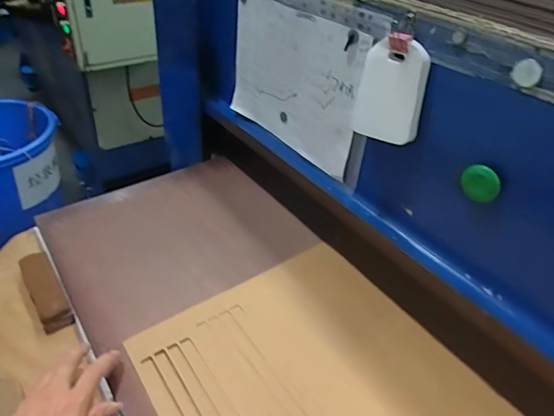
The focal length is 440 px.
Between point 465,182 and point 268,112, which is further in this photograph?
point 268,112

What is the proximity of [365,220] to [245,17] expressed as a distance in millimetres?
392

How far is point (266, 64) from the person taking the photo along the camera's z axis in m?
0.718

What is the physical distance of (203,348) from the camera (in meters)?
0.568

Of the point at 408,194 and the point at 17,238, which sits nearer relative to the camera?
the point at 408,194

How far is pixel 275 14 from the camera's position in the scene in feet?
2.136

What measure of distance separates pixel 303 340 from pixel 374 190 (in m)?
0.225

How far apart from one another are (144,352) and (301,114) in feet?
1.374

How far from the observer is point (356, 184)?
2.088 feet

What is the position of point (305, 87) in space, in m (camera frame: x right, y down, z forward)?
(0.042, -0.180, 0.659)

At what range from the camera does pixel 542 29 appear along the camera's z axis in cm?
40.2

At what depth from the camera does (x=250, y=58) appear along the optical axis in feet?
2.474

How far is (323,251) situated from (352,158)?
174 mm

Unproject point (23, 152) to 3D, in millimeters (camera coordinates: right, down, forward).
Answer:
(-1004, -219, 1662)

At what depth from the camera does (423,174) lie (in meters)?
0.549

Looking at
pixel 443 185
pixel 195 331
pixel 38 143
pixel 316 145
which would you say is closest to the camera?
pixel 443 185

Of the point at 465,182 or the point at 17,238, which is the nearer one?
the point at 465,182

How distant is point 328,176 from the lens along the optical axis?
679 millimetres

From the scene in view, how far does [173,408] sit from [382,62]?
18.22 inches

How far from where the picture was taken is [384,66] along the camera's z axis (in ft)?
1.675

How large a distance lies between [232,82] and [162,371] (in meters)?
0.529

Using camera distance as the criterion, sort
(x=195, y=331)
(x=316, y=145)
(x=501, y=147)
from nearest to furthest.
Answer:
(x=501, y=147), (x=195, y=331), (x=316, y=145)

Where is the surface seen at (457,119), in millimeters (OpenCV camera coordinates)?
(195, -96, 492)
